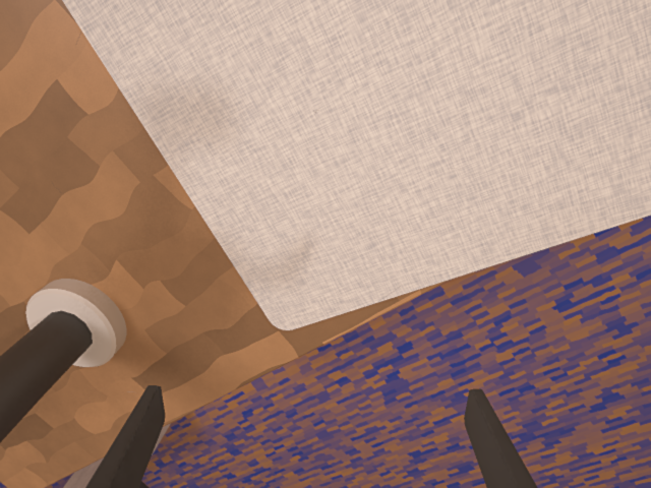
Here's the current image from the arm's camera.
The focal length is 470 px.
Of the two, the surface at (623, 278) and the surface at (41, 171), the farther is the surface at (623, 278).
The z-distance from the camera to the surface at (52, 11) is 319 millimeters.
The surface at (52, 11) and the surface at (41, 171) are 125 millimeters apart.
In this image, the depth of the surface at (550, 43) is roughly 274 millimeters.
In camera coordinates, the surface at (589, 100) has a depth of 284 millimeters.
From where the picture was taken, the surface at (604, 107) is about 284 millimeters away.
The range from the camera to the surface at (607, 199) is 309 millimeters.
